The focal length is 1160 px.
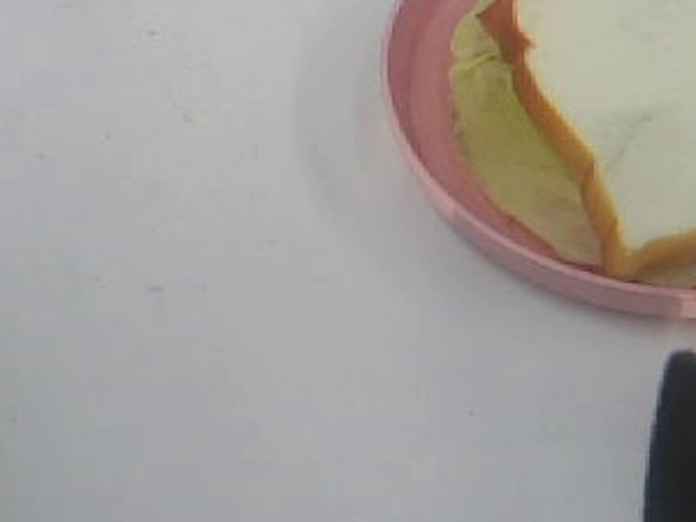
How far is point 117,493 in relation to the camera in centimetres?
37.8

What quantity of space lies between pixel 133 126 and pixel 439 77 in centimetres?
12.5

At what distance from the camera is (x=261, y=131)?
46.0 centimetres

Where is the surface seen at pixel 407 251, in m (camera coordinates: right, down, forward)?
(0.022, -0.004, 0.425)

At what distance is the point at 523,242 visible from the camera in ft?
1.35

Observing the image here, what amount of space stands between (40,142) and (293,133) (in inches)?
4.00

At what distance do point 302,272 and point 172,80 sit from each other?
112mm

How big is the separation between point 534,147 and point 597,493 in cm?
12.1

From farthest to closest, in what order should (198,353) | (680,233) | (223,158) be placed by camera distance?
1. (223,158)
2. (198,353)
3. (680,233)

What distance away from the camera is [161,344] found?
407 millimetres

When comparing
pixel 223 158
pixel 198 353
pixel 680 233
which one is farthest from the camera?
pixel 223 158

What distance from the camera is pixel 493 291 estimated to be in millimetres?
415

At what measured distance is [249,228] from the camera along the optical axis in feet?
1.42

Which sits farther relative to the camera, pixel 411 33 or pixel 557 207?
pixel 411 33

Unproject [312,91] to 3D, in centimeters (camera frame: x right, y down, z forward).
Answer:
(-1.5, -6.9, 47.1)

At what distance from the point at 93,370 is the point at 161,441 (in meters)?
0.04

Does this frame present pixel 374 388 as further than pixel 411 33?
No

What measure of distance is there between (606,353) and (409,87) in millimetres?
129

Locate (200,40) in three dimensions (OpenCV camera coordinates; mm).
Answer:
(-63, -94, 488)

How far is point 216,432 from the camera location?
0.39 metres

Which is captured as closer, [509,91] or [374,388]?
[374,388]

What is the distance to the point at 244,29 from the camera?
1.615 ft

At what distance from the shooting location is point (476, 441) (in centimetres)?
38.4
